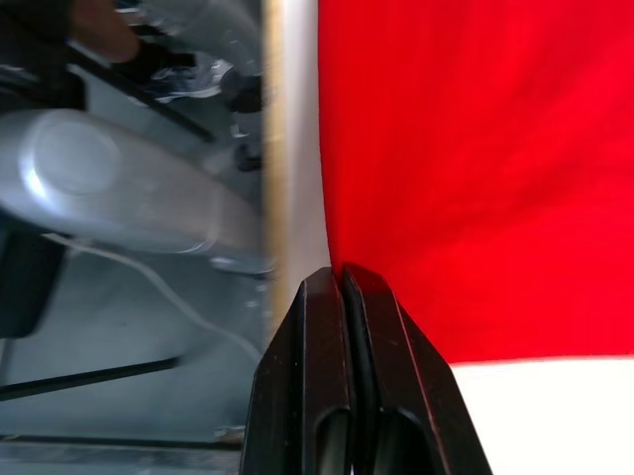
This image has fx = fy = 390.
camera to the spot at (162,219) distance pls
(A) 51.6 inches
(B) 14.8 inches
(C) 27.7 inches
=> B
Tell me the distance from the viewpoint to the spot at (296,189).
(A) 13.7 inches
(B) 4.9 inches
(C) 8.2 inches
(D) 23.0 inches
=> B
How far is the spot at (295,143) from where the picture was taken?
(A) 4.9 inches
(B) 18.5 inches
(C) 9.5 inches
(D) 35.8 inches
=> A
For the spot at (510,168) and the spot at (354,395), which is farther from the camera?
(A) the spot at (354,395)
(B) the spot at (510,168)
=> B
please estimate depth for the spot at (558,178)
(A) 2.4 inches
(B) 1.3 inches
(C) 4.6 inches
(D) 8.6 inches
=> C
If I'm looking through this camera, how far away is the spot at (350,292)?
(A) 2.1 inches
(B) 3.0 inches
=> B
